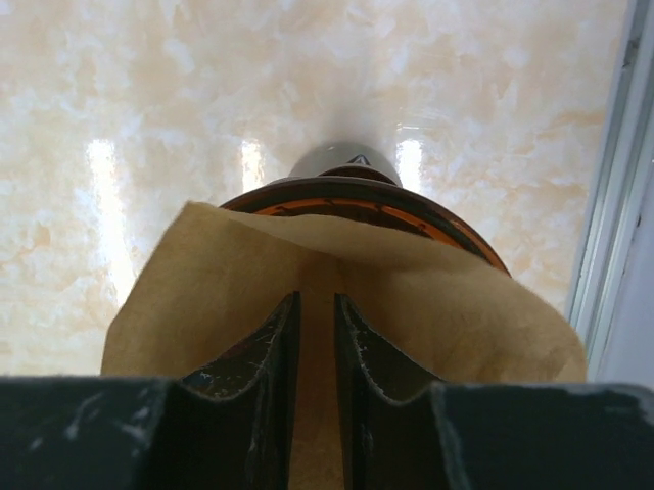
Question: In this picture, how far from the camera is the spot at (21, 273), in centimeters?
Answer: 33.7 cm

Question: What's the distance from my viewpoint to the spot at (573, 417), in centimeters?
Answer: 3.2 cm

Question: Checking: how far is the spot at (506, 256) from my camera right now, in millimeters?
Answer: 311 mm

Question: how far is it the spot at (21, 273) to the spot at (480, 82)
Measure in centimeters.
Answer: 39.5 cm

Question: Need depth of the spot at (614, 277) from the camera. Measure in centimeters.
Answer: 31.8 cm

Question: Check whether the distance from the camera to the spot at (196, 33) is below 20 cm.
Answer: No

